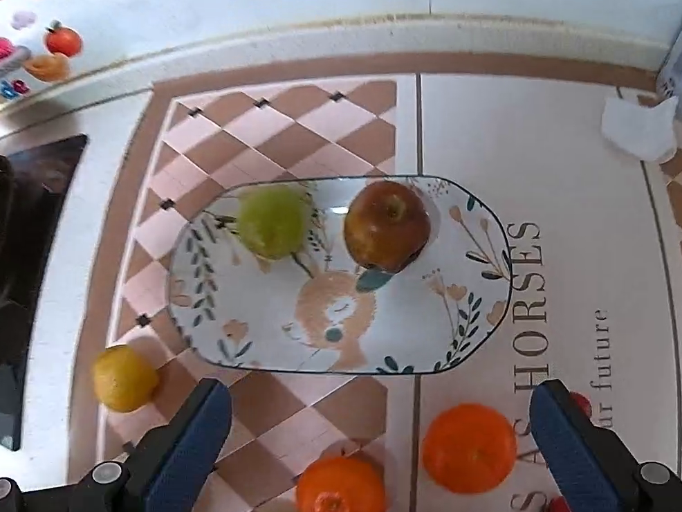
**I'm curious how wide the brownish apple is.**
About 2.4 inches.

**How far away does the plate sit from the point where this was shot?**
13.1 inches or so.

